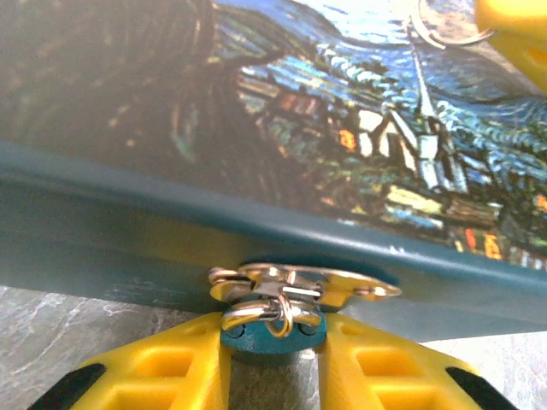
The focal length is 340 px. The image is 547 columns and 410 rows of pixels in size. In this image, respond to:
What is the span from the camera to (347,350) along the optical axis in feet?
0.229

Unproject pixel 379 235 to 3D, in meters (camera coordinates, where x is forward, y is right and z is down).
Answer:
(0.061, 0.020, 0.005)

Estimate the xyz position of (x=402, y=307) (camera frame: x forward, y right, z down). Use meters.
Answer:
(0.088, 0.035, 0.027)

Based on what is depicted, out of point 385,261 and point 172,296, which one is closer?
point 385,261

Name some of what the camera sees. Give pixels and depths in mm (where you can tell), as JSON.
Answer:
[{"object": "painted box", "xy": [342, 128]}, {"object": "small teal padlock", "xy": [273, 335], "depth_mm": 76}, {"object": "metal hasp", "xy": [342, 281], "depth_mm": 67}]

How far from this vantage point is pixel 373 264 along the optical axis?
6.2 centimetres

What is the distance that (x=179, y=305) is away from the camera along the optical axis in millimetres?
93

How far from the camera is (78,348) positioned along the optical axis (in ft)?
0.279

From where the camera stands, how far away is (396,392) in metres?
0.058

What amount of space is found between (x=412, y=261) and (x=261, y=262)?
0.092ft

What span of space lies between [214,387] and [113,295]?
4.0 centimetres

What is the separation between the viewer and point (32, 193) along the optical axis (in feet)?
0.156

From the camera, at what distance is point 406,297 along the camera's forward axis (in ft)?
0.246

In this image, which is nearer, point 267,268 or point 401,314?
point 267,268

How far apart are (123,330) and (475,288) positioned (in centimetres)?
8.6

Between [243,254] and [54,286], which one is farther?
[54,286]

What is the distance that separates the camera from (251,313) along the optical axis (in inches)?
2.96
